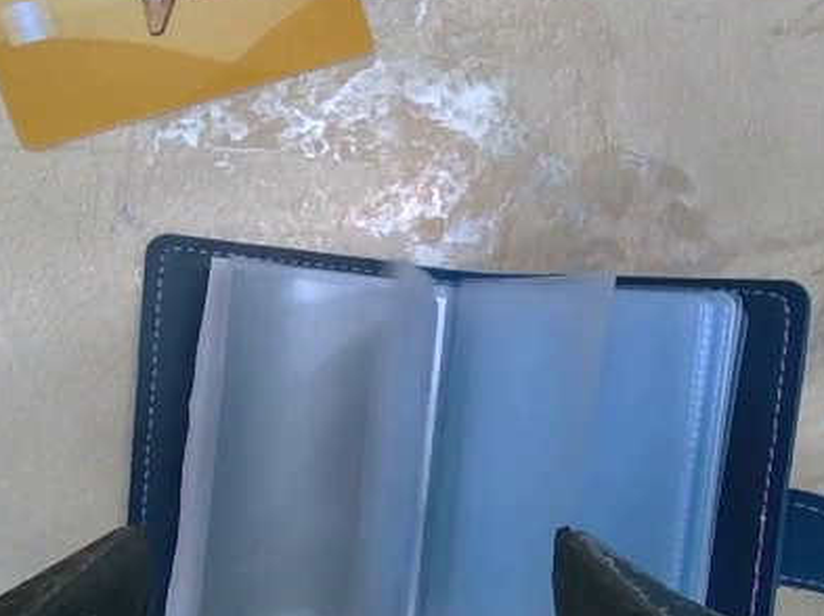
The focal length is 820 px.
With a horizontal ruler's zero at the left edge of the photo, which has the smaller reading, the wallet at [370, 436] or the tan-gold card at [118, 11]?
1. the wallet
2. the tan-gold card
2
Which side of the wallet, right or left in the camera view, faces away from the tan-gold card at [118, 11]?
1. right
2. left
1
Which of the wallet or the tan-gold card at [118, 11] survives longer if the picture is cropped downward from its top?
1. the tan-gold card
2. the wallet
2
